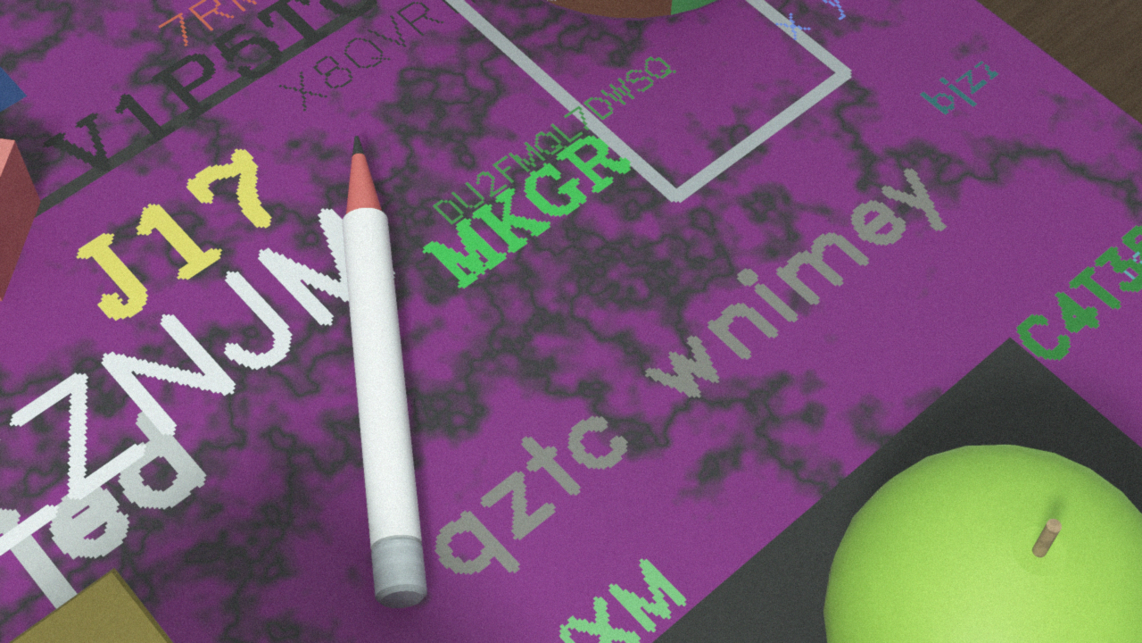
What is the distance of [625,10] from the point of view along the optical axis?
0.427 meters

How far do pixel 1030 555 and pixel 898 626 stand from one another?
0.026 m

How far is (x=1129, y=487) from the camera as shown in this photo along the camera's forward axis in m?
0.367

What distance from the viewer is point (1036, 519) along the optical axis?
0.974 feet

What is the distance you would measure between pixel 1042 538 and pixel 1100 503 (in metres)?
0.021

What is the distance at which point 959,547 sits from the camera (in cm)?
29.5

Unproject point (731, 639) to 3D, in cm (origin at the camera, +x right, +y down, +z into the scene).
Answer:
(3.3, 6.5, 34.7)

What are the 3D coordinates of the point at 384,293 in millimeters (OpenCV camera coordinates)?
(-41, -6, 380)

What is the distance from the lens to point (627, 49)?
1.413 feet

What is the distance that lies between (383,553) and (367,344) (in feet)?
0.163

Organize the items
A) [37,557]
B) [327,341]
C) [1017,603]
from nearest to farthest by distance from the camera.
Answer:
[1017,603] < [37,557] < [327,341]

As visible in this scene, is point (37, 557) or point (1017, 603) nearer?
point (1017, 603)

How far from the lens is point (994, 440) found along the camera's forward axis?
37.3 centimetres

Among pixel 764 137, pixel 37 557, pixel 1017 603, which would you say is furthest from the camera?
pixel 764 137

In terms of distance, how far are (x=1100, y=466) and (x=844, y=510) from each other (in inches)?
2.26

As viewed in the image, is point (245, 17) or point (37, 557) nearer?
point (37, 557)

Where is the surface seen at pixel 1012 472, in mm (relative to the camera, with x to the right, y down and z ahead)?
(79, 27, 305)

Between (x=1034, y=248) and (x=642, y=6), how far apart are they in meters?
0.113

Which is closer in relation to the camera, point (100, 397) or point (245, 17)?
point (100, 397)

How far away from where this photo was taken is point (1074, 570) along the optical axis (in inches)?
11.50

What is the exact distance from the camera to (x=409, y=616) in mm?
349

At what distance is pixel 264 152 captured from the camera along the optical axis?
0.412 m
